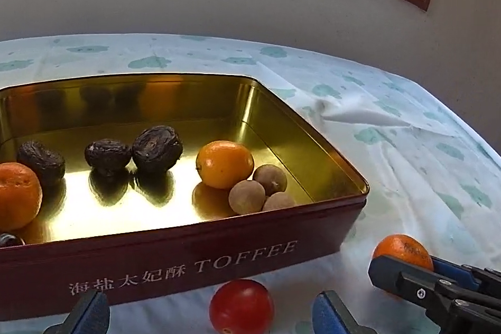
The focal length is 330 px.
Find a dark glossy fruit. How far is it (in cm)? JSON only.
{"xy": [157, 147], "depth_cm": 22.1}
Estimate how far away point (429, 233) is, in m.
0.236
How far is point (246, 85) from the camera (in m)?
0.291
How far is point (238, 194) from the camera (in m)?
0.209
